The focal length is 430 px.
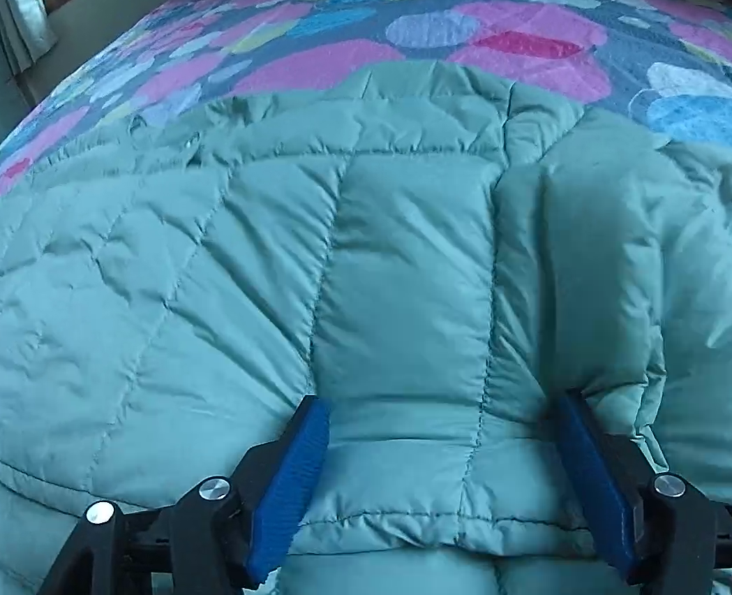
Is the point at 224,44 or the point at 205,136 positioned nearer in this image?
the point at 205,136

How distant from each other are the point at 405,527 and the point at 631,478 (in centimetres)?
5.3

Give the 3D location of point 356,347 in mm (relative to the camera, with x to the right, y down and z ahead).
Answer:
(-3, 14, 124)

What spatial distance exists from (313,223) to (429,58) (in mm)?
203

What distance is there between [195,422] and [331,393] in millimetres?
41

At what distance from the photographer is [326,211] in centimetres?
16.1

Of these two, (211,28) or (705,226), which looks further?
(211,28)

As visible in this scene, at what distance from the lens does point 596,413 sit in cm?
9.1

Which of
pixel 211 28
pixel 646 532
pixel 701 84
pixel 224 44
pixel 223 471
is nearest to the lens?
pixel 646 532

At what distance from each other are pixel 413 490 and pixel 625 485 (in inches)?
1.97

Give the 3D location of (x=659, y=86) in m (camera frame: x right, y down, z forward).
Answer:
(0.194, -0.149, 0.216)

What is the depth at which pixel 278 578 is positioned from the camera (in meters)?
0.089

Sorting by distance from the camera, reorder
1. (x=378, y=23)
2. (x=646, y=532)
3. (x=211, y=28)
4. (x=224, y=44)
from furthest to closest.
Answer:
(x=211, y=28), (x=224, y=44), (x=378, y=23), (x=646, y=532)

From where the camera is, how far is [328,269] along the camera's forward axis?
0.467 feet

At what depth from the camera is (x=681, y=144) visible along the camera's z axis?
13.0 cm

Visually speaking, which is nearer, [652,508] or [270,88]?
[652,508]

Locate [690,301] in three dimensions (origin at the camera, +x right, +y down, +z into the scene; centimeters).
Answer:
(9.0, 0.1, 9.5)

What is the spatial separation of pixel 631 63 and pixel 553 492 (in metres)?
0.312

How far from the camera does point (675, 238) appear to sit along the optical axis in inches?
4.20

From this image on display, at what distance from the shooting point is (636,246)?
10.6 centimetres

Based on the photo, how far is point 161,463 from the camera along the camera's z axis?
0.101 metres

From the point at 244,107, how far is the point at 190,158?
2.35 inches

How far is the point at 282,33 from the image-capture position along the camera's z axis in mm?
400
